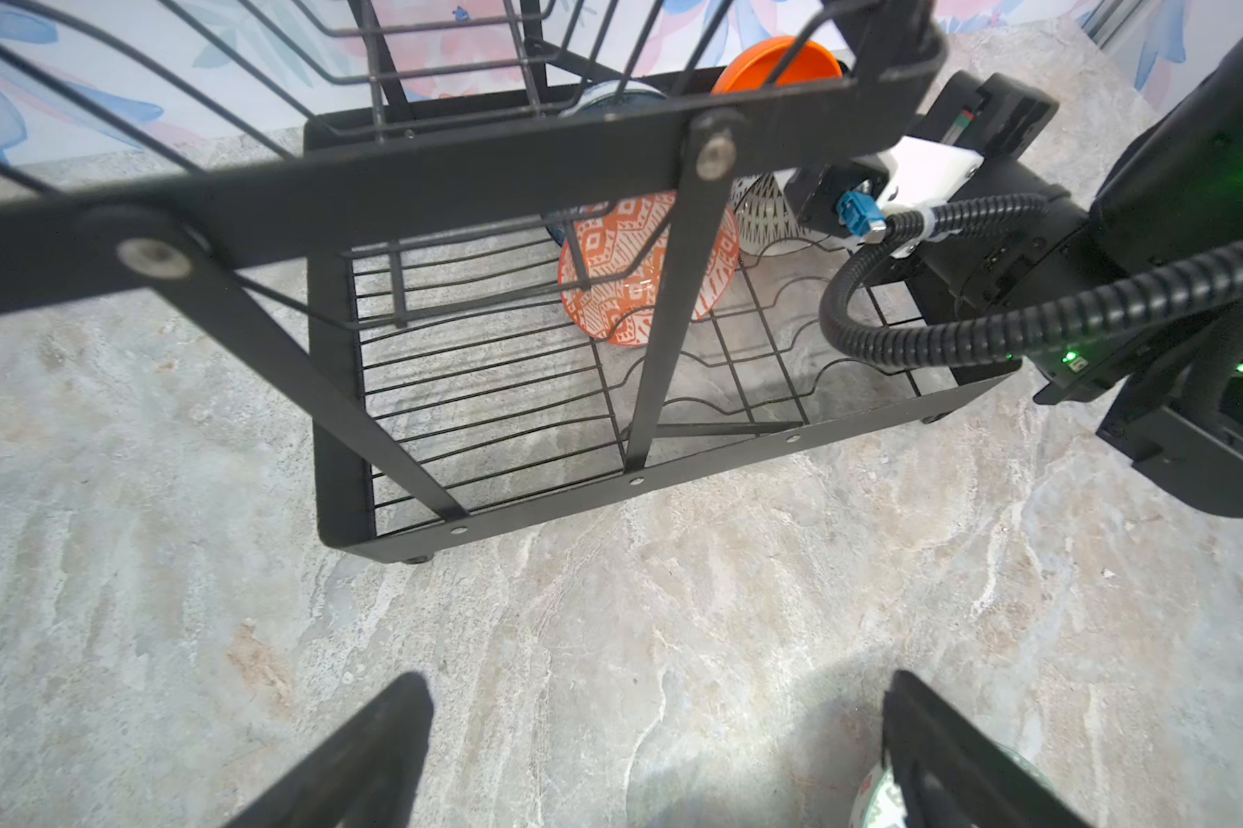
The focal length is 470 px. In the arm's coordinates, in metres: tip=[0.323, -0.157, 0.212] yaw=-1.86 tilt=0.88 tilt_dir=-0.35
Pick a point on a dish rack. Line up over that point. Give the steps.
Dish rack: at (489, 422)
Going straight down, the gripper lands at: (627, 663)
Gap right in the image ≈ -0.096 m
Gap up in the image ≈ 0.140 m
Image right, in the arm's axes = (cos(yaw), sin(yaw)) = (cos(-1.86), sin(-1.86)) = (-0.285, -0.958)
Image up, in the arm's axes = (-sin(yaw), cos(yaw)) = (0.958, -0.285)
Move = gap right × image right + gap up × image up = -0.096 × (-0.285, -0.958) + 0.140 × (0.958, -0.285) = (0.161, 0.052) m
Goal = tip + move = (0.323, -0.157) + (0.161, 0.052) = (0.484, -0.105) m
Length of the move = √(0.161² + 0.052²) = 0.169 m
Lined up to begin with (within 0.02 m)? 0.169 ≥ 0.02, so no
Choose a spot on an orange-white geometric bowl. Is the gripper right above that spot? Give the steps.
Orange-white geometric bowl: at (610, 236)
Going straight down, the gripper lands at: (627, 663)
Gap right in the image ≈ -0.018 m
Gap up in the image ≈ 0.246 m
Image right, in the arm's axes = (cos(yaw), sin(yaw)) = (cos(-1.86), sin(-1.86)) = (-0.285, -0.958)
Image up, in the arm's axes = (-sin(yaw), cos(yaw)) = (0.958, -0.285)
Move = gap right × image right + gap up × image up = -0.018 × (-0.285, -0.958) + 0.246 × (0.958, -0.285) = (0.241, -0.053) m
Goal = tip + move = (0.323, -0.157) + (0.241, -0.053) = (0.564, -0.210) m
Length of the move = √(0.241² + (-0.053)²) = 0.247 m
Lined up (within 0.02 m)? 0.247 ≥ 0.02, so no
